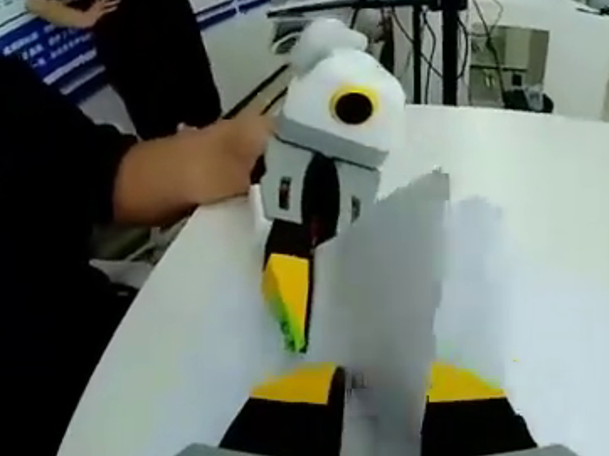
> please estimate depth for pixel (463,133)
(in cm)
approx. 37.0 cm
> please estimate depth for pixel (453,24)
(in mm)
approx. 600 mm
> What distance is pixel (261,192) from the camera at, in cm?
approx. 21.1 cm
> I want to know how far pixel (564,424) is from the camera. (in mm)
approx. 138 mm
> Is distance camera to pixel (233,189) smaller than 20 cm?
no
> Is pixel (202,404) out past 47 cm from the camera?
no
